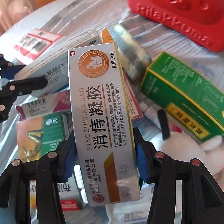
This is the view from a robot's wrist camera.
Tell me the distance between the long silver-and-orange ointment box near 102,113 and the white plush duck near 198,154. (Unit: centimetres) 13.8
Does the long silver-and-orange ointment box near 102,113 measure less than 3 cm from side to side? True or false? False
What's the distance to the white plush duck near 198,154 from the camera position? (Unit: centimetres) 12.0
